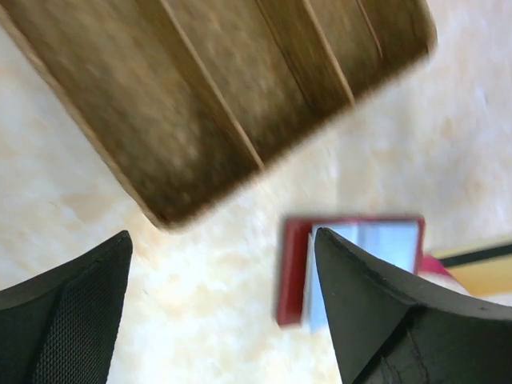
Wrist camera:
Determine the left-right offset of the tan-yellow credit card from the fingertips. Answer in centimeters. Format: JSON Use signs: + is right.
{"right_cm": 19.2}
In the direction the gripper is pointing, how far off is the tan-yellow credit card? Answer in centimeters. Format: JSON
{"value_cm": 3.0}
